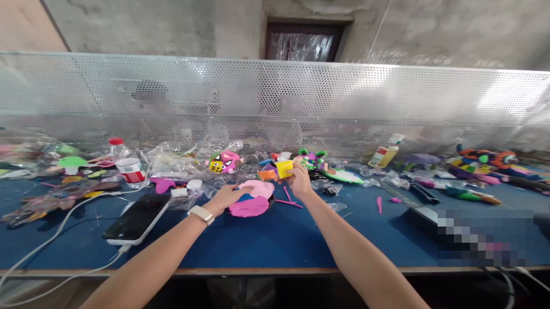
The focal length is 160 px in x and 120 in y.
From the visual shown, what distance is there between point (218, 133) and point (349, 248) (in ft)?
3.665

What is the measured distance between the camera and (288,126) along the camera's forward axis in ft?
4.142

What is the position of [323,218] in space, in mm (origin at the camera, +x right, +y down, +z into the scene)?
(111, 197, 386)

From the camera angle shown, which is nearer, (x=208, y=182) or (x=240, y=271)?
(x=240, y=271)

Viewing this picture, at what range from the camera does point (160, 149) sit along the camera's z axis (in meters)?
0.595

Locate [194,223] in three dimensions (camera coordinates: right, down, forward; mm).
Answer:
(-173, 196, 315)

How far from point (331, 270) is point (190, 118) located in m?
1.341

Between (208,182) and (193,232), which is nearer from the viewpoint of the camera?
(193,232)

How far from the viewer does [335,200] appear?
1.883 ft

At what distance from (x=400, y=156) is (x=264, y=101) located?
3.080 feet

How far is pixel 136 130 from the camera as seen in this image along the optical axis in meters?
0.994

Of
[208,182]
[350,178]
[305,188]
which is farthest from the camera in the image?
[350,178]

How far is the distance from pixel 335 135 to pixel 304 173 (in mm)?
927

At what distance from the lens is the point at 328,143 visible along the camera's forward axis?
1287 mm

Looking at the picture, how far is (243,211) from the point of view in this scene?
1.292 ft

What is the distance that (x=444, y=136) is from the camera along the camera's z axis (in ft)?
3.482

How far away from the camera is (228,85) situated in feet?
3.584

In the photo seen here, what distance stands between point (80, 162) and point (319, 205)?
37.33 inches

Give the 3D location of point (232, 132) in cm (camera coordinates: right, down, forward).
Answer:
(-30.5, -21.0, 117.4)

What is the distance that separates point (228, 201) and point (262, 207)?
96mm

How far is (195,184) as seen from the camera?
1.745 feet

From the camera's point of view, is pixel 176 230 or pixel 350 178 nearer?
pixel 176 230

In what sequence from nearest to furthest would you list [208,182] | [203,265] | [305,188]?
[203,265] < [305,188] < [208,182]
